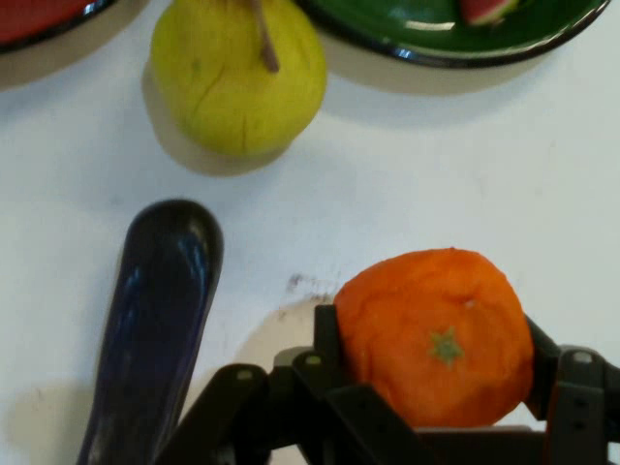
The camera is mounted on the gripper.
Distance from camera to the yellow-green pear at pixel (x=237, y=78) minus distance to the orange mandarin at pixel (x=436, y=334): what is it, in cm? No need to be exact.
=> 8
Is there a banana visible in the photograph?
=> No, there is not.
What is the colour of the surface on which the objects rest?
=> White
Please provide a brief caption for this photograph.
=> A robotic gripper around an orange citrus fruit
